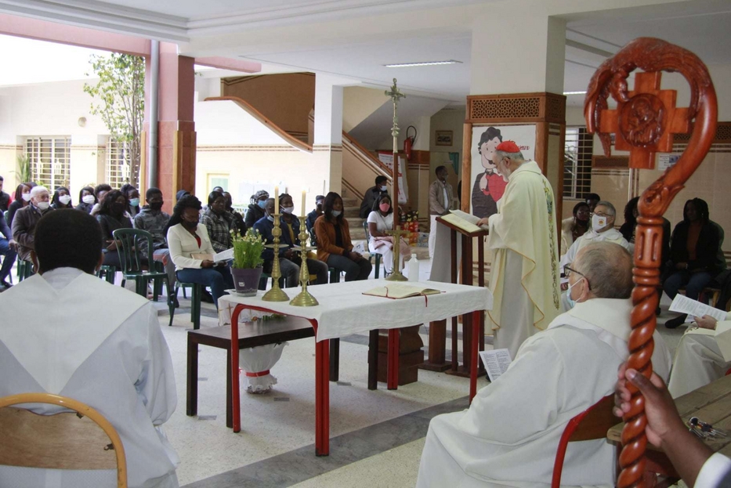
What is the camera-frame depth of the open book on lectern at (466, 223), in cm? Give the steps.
Opposite edges: (450, 211), (486, 229)
Actual size parallel to the image plane ≈ 29.9 cm
Size in the image = sqrt((486 - 450)^2 + (229 - 211)^2) = 40 px
Focal length ≈ 770 px
Depth = focal length * actual size / size in the image = 770 * 29.9 / 40 = 575.6 cm
